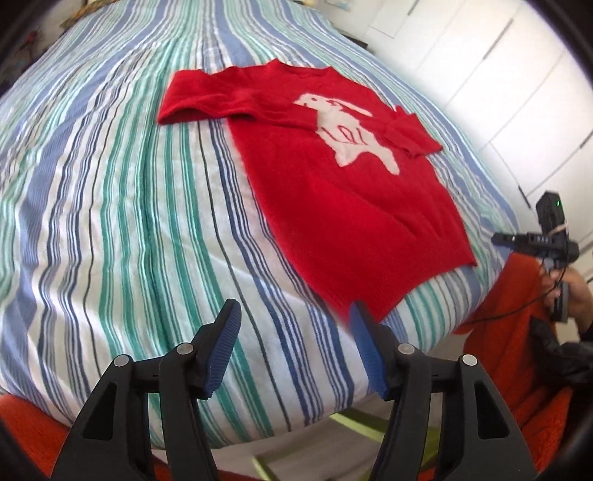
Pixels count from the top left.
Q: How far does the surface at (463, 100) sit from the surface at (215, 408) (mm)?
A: 1457 mm
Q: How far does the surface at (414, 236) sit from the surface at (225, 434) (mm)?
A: 265 mm
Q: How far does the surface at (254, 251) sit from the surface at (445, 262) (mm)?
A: 229 mm
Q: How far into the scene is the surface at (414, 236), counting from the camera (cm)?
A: 24.1 cm
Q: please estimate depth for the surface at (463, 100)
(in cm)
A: 78.3 cm
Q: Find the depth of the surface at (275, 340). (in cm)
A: 14.6 cm
